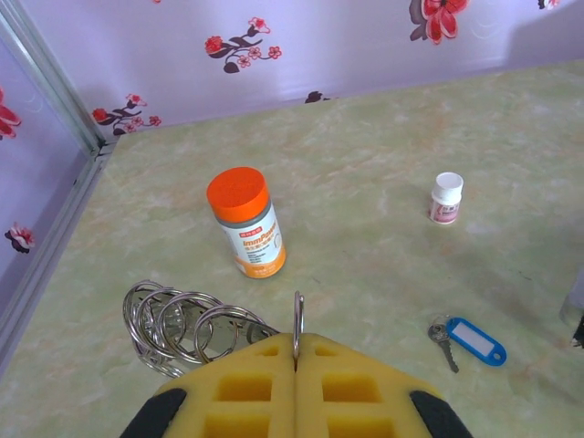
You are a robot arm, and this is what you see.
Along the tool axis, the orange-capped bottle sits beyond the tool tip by 8 inches.
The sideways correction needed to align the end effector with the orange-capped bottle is 2 inches to the left.
